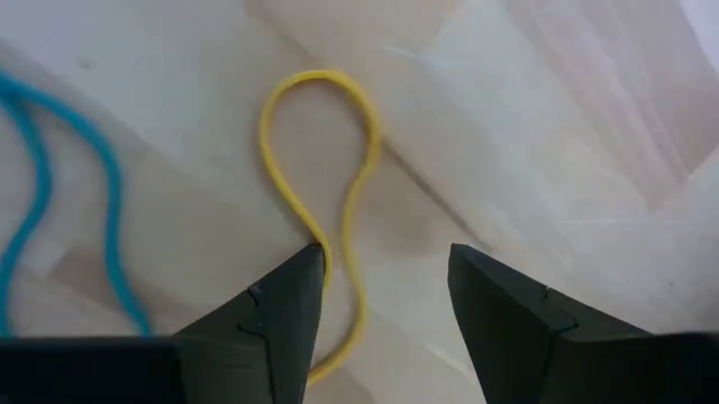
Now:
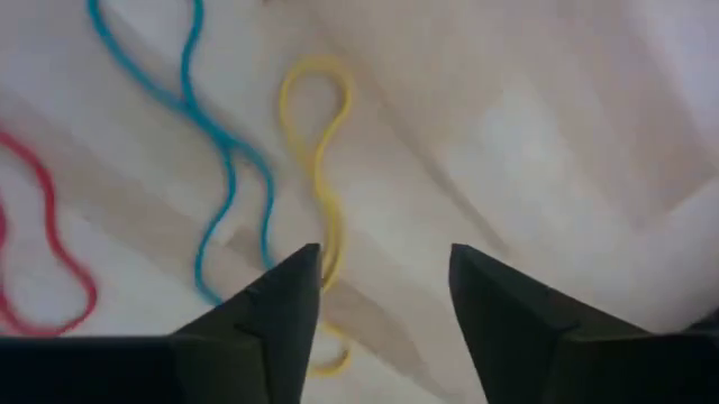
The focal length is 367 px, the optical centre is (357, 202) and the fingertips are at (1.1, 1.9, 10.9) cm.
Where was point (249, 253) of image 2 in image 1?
[94, 286]
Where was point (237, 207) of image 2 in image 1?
[62, 214]
